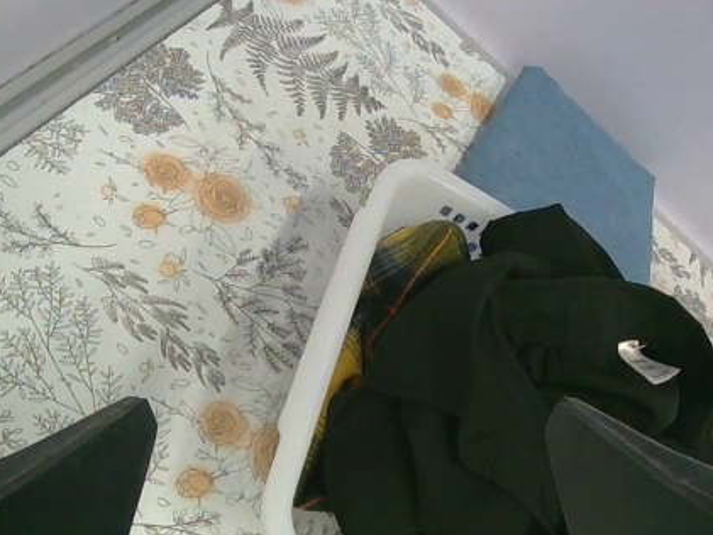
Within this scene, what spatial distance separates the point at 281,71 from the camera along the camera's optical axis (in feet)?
1.79

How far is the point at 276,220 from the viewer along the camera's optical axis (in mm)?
473

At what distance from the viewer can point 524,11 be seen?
2.199ft

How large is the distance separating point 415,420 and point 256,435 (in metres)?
0.13

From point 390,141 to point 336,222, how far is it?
109 mm

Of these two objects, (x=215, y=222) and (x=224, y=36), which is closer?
(x=215, y=222)

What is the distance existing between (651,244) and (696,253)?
0.12m

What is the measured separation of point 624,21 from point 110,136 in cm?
47.6

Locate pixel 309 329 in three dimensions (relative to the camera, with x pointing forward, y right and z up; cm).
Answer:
(44.3, -3.2, -4.2)

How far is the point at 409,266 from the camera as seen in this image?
0.36m

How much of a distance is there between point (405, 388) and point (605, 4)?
0.49 m

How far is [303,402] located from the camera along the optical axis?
301mm

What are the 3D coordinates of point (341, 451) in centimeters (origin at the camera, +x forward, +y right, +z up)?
(32.0, -0.8, -9.1)

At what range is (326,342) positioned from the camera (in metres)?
0.32

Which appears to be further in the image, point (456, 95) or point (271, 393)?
point (456, 95)

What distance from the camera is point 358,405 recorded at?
0.32 metres

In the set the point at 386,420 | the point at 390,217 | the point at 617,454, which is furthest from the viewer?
the point at 390,217

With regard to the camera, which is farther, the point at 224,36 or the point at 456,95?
the point at 456,95

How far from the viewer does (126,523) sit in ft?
0.43

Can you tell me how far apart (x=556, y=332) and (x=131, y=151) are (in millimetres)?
297

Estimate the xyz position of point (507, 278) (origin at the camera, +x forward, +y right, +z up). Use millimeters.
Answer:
(323, 74, -6)

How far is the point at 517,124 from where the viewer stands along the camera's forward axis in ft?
2.05

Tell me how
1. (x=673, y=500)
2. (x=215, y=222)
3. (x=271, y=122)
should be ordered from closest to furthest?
(x=673, y=500), (x=215, y=222), (x=271, y=122)
